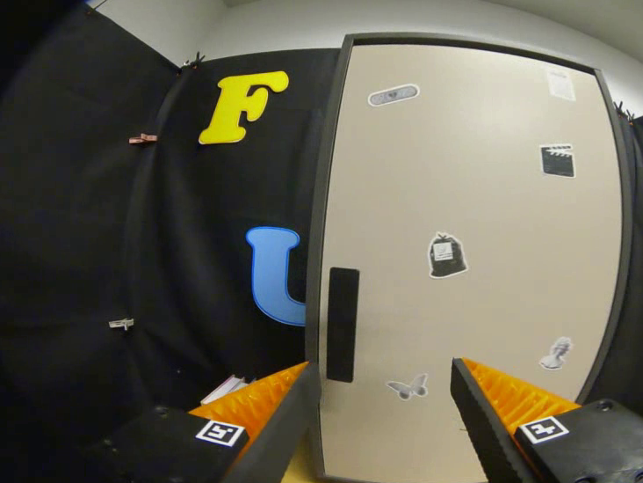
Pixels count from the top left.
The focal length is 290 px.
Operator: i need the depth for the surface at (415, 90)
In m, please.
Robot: Approximately 0.288 m.
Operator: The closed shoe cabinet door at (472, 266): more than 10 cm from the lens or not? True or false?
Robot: True.
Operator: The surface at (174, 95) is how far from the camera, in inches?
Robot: Approximately 35.1 in.
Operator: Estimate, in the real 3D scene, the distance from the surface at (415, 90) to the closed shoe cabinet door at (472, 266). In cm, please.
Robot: Approximately 24.6 cm.
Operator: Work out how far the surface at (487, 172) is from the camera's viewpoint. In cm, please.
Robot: Approximately 25.9 cm.
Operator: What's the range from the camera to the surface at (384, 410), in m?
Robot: Approximately 0.294 m.
